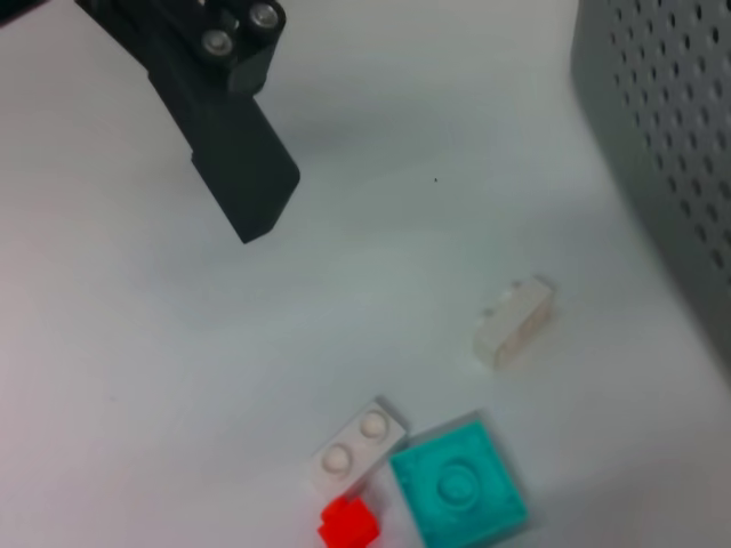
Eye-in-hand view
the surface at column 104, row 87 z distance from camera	330 mm
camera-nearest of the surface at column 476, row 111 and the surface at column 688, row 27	the surface at column 688, row 27
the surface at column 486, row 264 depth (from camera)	263 mm
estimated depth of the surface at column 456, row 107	306 mm
